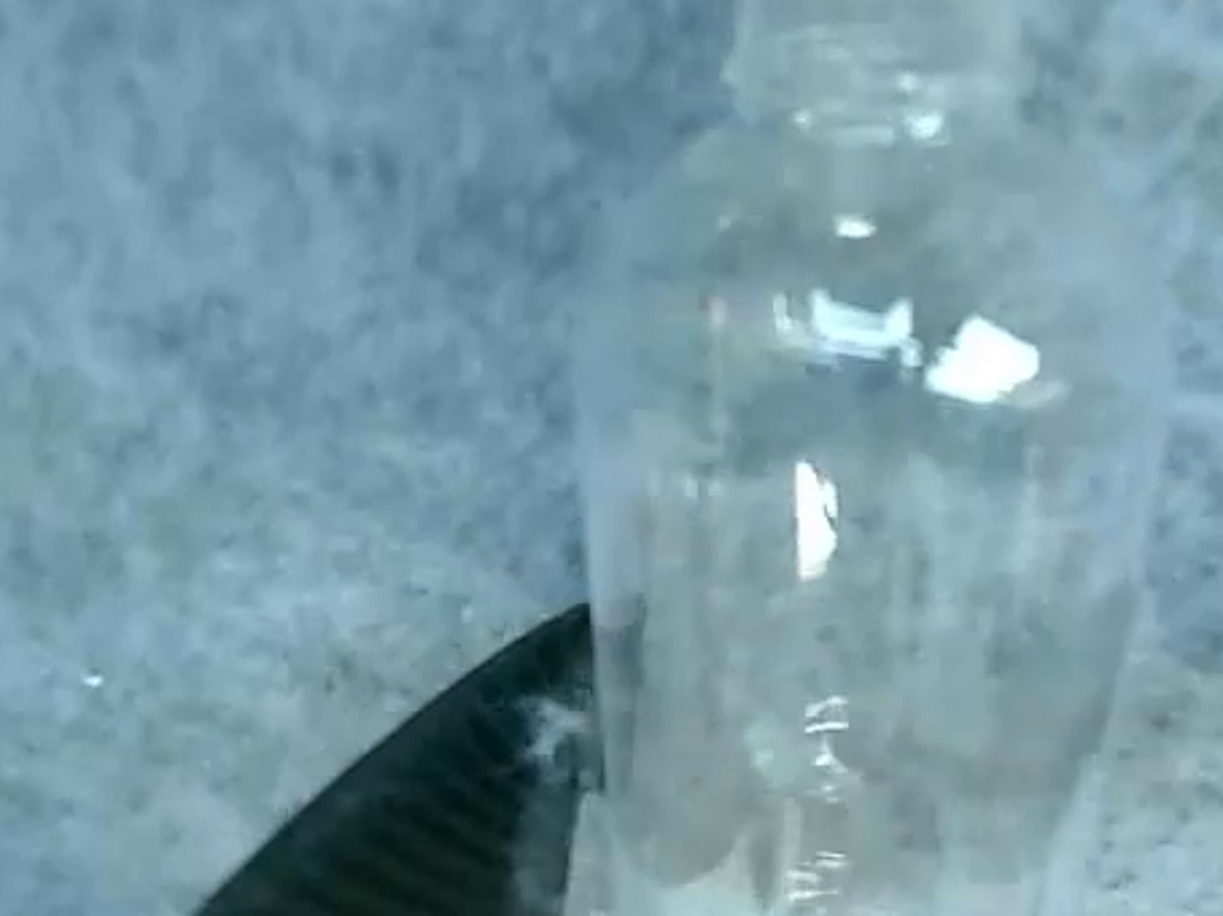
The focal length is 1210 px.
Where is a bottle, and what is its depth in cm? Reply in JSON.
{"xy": [871, 370], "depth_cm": 10.0}
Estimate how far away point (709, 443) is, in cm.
10.3
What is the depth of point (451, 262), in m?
0.107
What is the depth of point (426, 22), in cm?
9.8
